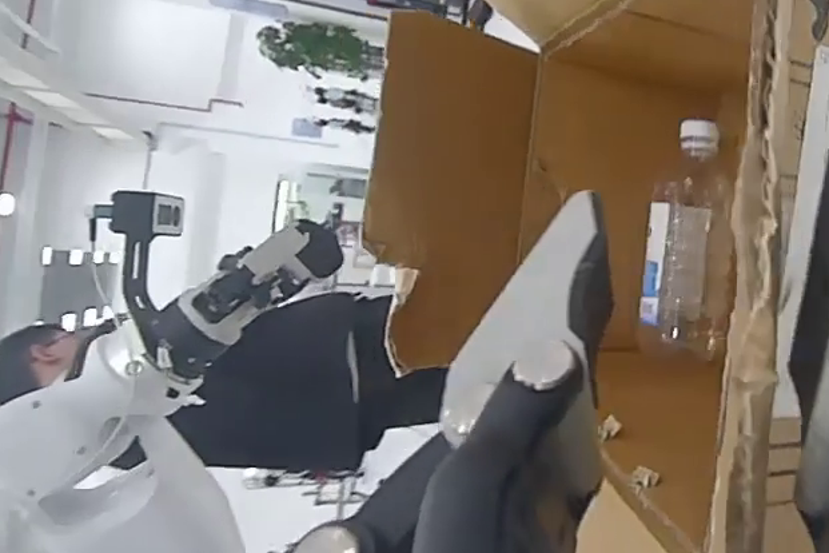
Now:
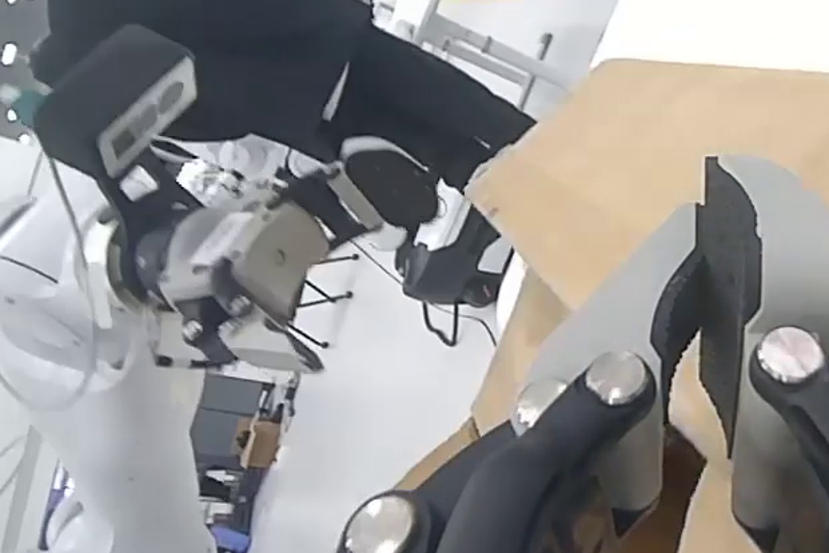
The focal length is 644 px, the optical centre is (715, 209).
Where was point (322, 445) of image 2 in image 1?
out of view
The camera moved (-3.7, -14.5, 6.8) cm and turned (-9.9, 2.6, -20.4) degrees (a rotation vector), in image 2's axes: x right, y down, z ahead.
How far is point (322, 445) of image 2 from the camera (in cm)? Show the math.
Match in image 1: out of view, so can't triangulate
Depth by eye: about 385.5 cm
